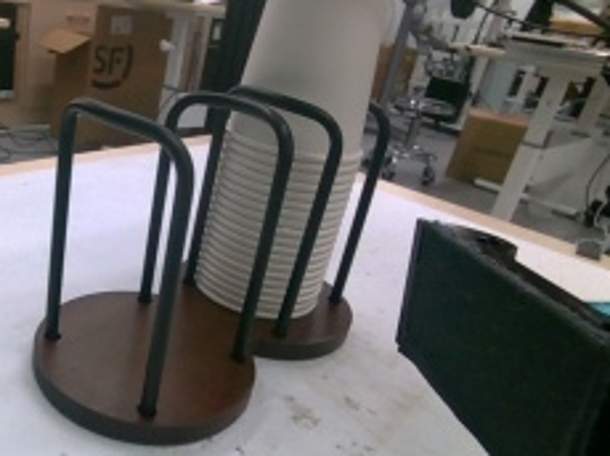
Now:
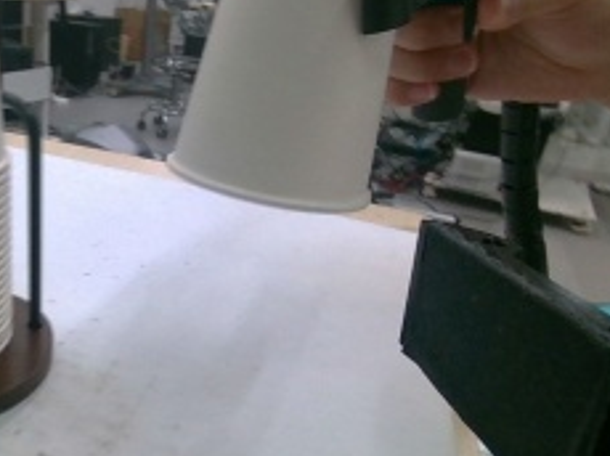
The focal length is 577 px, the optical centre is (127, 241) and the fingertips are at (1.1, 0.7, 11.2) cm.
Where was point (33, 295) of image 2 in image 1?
[341, 273]
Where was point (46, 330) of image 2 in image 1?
[344, 306]
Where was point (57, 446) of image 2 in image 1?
[360, 396]
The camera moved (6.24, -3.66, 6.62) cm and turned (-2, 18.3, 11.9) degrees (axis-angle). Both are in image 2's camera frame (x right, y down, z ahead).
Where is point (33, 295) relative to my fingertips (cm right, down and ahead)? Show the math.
In image 1: (341, 273)
Lens distortion: small
Without the rotation = (341, 273) rotated by (2, -18.3, -11.9) degrees = (149, 228)
Shift in x = 149 - 33 = 116 px
Pixels from centre = 149 - 127 = 22 px
Depth = (focal length × move right - pixels from centre × move ahead) / shift = (577 × 6.24 - 22 × 6.62) / 116 = (3600.48 - 145.64) / 116 = 3454.84 / 116 = 29.8 cm
Right of the camera = (x - centre x) × depth / focal length = (33 - 127) × 29.8 / 577 = -4.9 cm
Down from the camera = (y - centre y) × depth / focal length = (295 - 241) × 29.8 / 577 = 2.8 cm
From the fingertips = (right, down, depth) - fingertips = (-4.9, 2.8, 29.8) - (1.1, 0.7, 11.2) = (-6.0, 2.1, 18.6) cm
Between the fingers? no
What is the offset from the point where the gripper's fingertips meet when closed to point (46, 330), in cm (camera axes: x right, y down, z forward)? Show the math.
In image 1: (344, 306)
Lens distortion: small
Without the rotation = (344, 306) rotated by (2, -18.3, -11.9) degrees = (157, 257)
Shift in x = 157 - 46 = 111 px
Pixels from centre = 157 - 127 = 30 px
Depth = (focal length × move right - pixels from centre × move ahead) / shift = (577 × 6.24 - 30 × 6.62) / 111 = (3600.48 - 198.6) / 111 = 3401.88 / 111 = 30.6 cm
Right of the camera = (x - centre x) × depth / focal length = (46 - 127) × 30.6 / 577 = -4.3 cm
Down from the camera = (y - centre y) × depth / focal length = (330 - 241) × 30.6 / 577 = 4.7 cm
From the fingertips = (right, down, depth) - fingertips = (-4.3, 4.7, 30.6) - (1.1, 0.7, 11.2) = (-5.4, 4.0, 19.4) cm
Between the fingers? no
